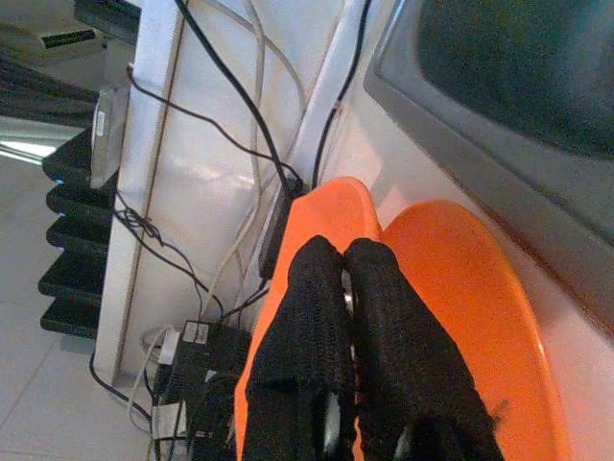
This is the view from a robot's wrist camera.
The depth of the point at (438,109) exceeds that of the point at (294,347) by 187 mm.
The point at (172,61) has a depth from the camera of 429 mm.
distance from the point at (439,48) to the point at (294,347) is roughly 324 mm
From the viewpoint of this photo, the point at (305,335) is 65 mm away.
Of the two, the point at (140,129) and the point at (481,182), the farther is the point at (140,129).
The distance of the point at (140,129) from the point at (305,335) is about 460 mm.
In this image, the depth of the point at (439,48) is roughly 317 mm.
